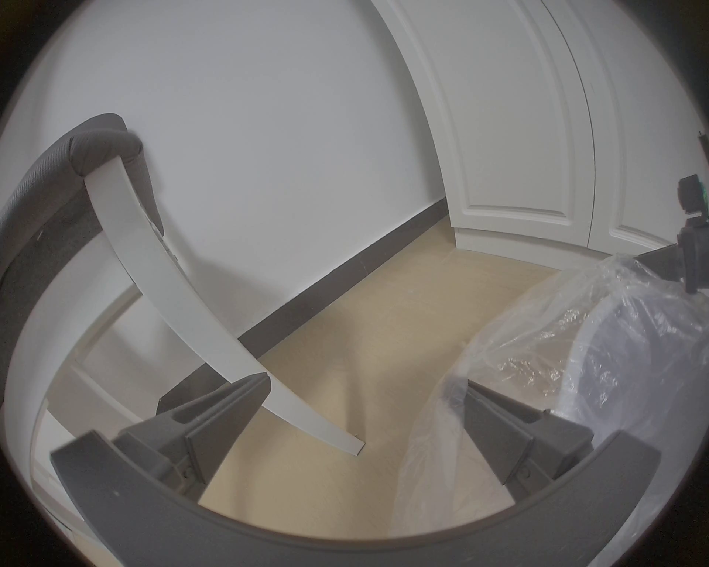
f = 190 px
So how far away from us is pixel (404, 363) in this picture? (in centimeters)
Looks like 35.9cm.

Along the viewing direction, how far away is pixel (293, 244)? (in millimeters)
The camera is 518mm from pixel (293, 244).

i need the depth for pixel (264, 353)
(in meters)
0.527m from the camera.

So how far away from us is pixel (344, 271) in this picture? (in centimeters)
Roughly 63.4cm from the viewpoint.

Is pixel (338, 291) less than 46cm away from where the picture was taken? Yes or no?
no

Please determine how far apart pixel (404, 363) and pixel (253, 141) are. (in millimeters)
Just about 629mm.

